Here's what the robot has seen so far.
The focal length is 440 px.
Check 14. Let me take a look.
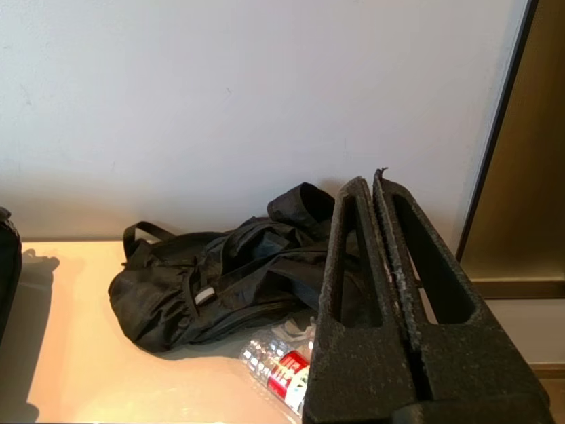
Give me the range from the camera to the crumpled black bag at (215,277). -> Around 69.6 cm
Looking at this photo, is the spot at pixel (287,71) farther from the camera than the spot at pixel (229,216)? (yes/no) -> No
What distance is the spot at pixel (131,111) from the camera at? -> Around 66.4 cm
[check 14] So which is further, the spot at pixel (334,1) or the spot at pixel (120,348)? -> The spot at pixel (120,348)
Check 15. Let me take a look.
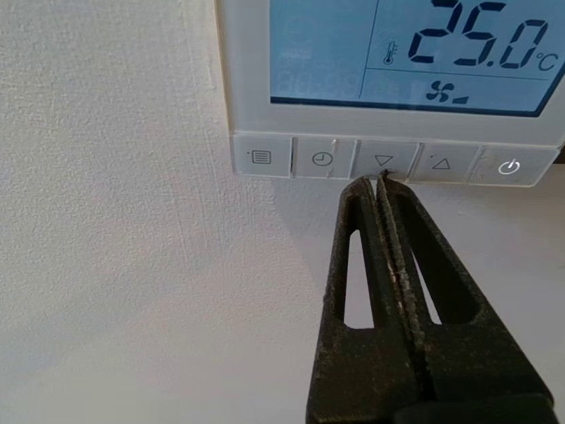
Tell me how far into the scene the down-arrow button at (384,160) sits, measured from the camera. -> Around 11.1 cm
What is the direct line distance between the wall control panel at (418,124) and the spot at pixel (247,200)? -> Around 6.8 cm
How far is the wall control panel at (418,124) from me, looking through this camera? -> Around 10.2 cm
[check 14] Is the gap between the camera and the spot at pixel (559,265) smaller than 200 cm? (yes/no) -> Yes
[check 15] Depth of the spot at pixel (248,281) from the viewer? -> Around 18.9 cm
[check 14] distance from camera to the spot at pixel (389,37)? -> Around 54.2 cm
